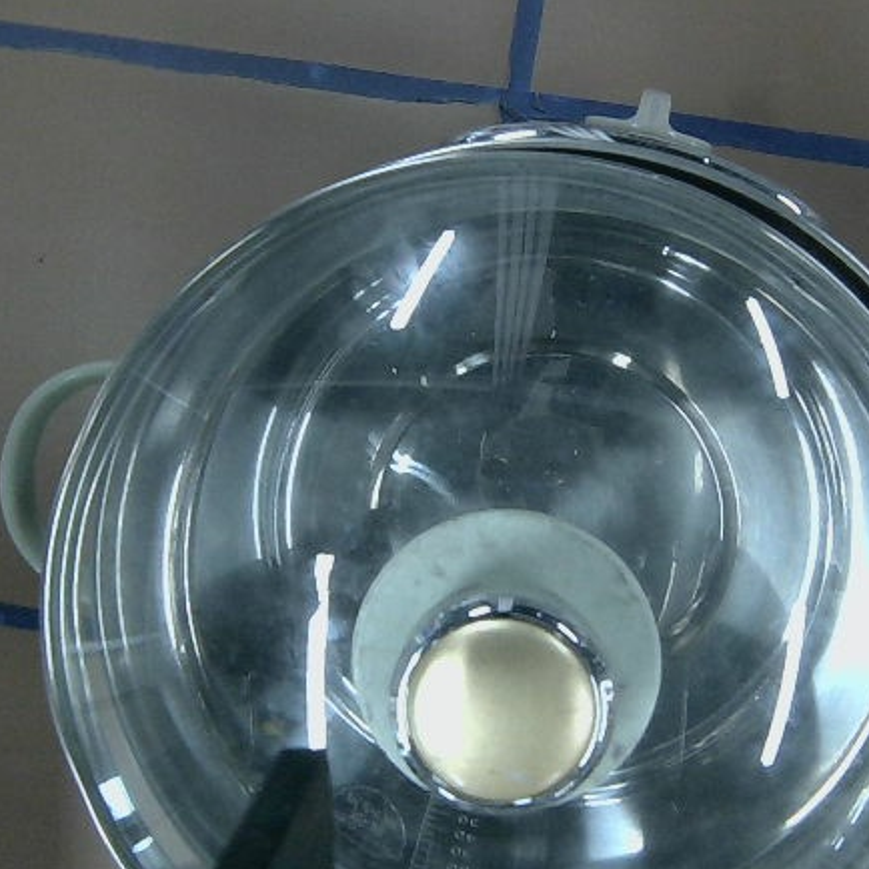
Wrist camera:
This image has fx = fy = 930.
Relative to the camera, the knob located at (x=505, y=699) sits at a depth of 18.3 cm.
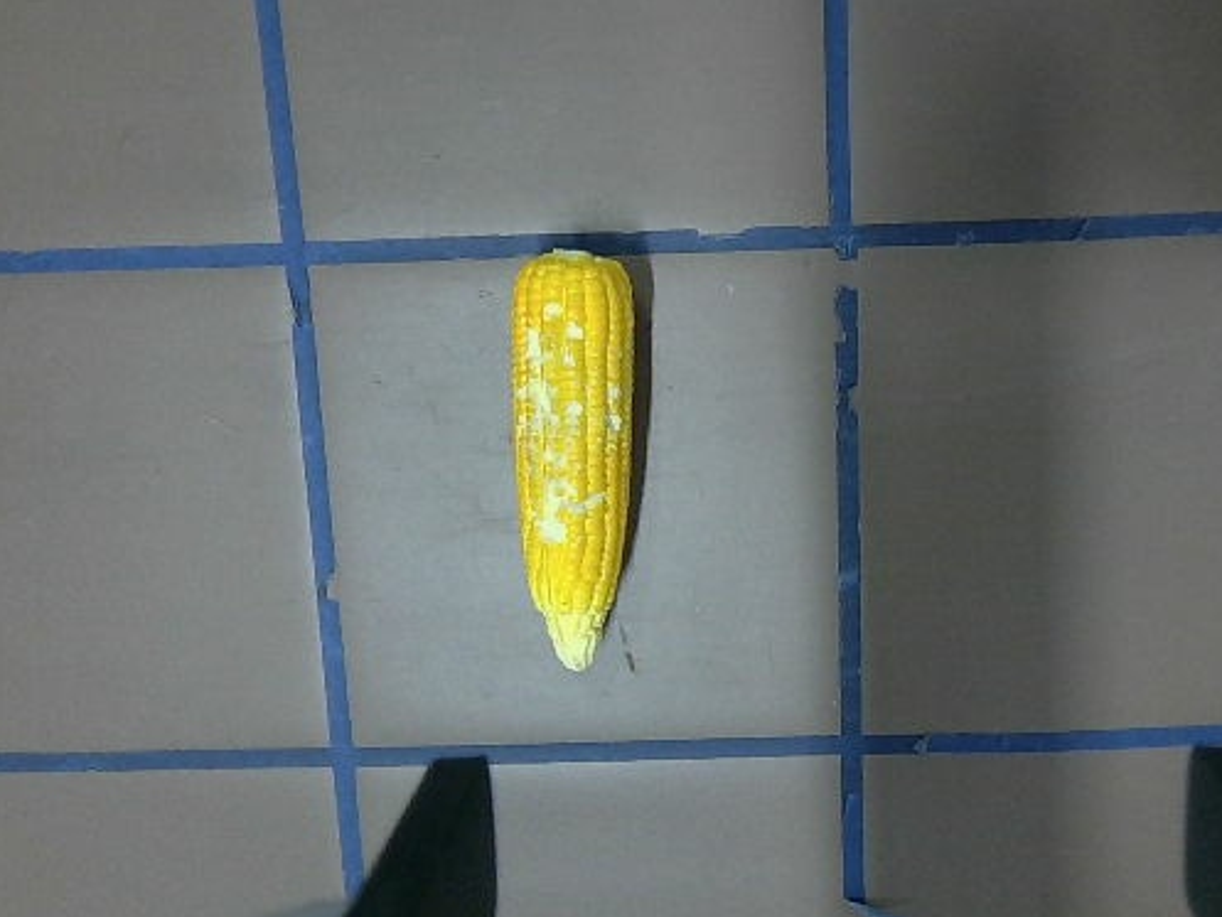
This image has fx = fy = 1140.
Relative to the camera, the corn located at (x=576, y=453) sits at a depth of 46.1 cm.
